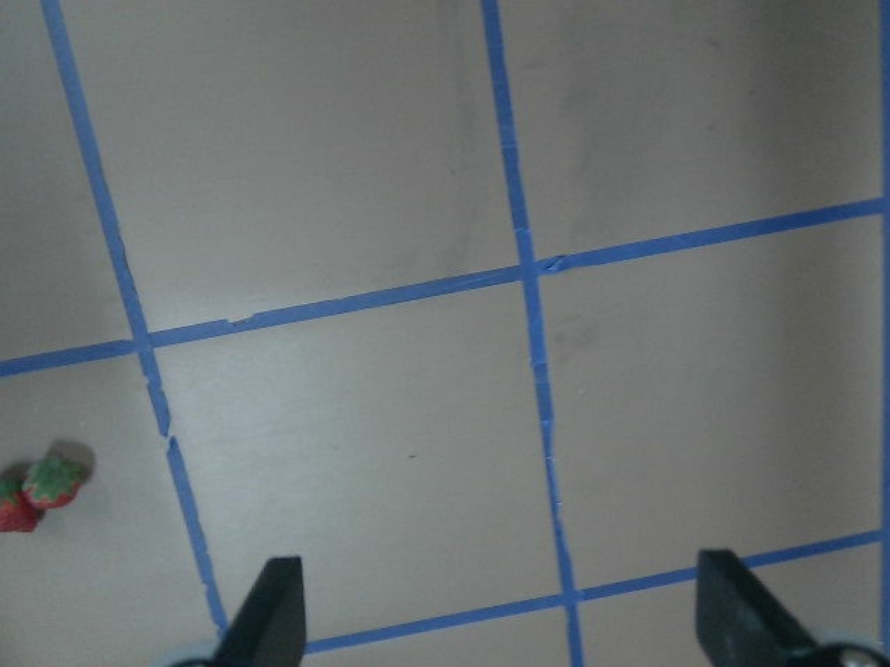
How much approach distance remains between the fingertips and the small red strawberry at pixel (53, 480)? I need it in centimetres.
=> roughly 22.3 cm
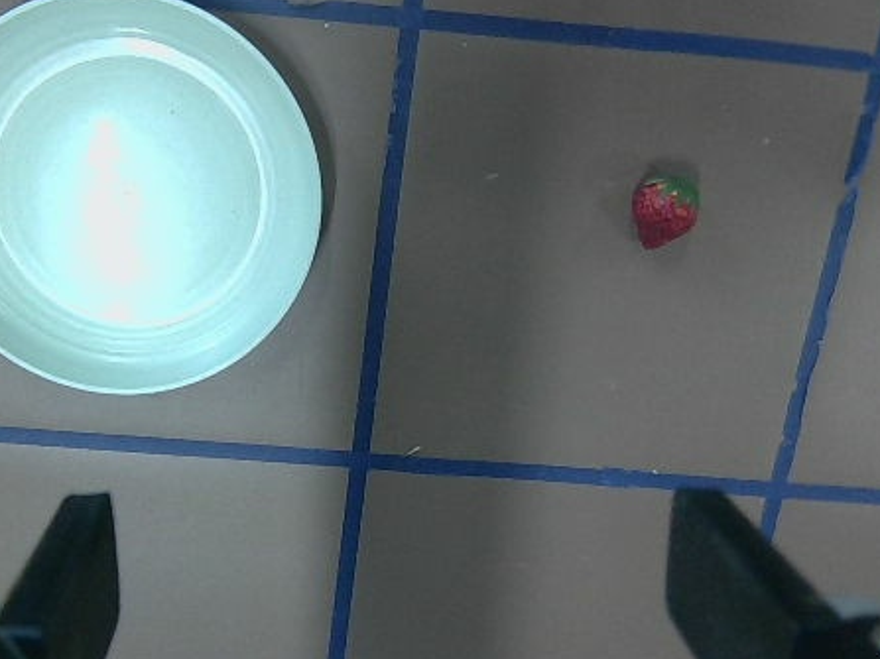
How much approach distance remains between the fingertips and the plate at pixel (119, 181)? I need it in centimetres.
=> roughly 31.0 cm
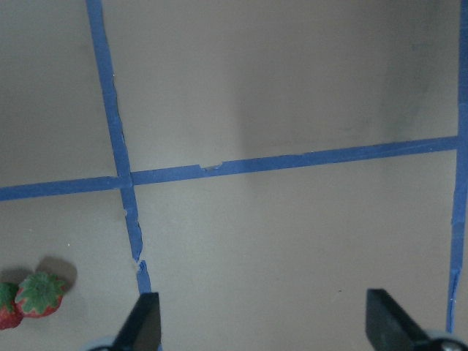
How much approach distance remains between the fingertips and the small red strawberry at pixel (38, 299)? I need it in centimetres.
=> roughly 6.9 cm
